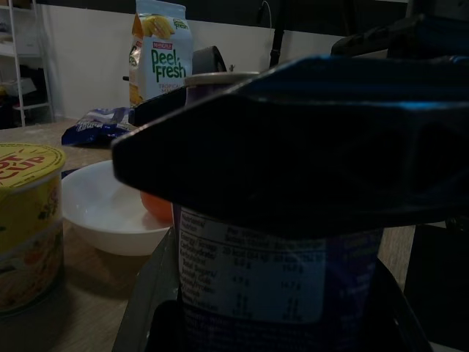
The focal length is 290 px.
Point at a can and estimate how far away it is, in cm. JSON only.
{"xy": [31, 247], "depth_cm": 20.5}
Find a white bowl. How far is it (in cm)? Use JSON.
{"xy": [105, 210], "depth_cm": 31.9}
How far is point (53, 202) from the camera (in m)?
0.214
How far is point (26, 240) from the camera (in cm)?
20.0
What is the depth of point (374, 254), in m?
0.061
